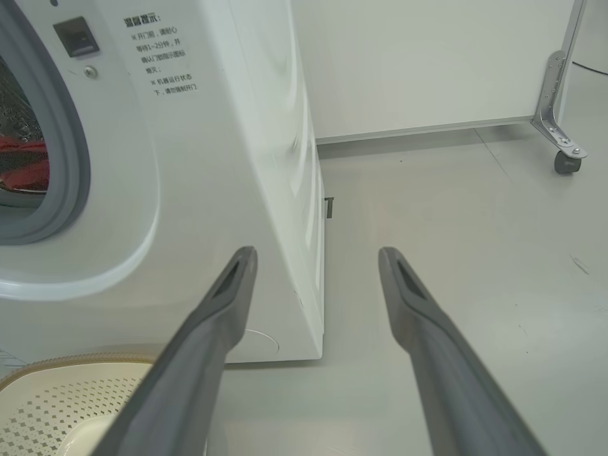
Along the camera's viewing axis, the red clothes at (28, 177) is 379 mm out.
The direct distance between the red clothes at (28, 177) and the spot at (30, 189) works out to 15 mm.
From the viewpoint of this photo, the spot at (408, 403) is 419 mm away.
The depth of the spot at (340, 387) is 451 mm.
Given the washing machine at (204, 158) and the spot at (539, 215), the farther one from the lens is the spot at (539, 215).
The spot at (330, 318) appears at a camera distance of 545 mm.
